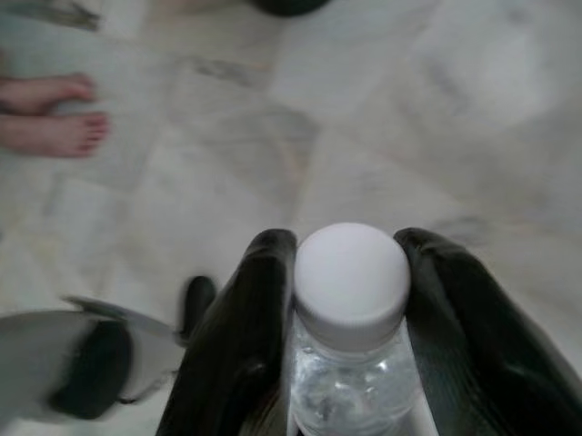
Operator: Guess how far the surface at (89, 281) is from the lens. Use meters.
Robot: About 0.772 m
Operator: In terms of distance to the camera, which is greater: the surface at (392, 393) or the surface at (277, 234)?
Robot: The surface at (392, 393)
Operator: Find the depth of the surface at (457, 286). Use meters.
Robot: About 0.066 m
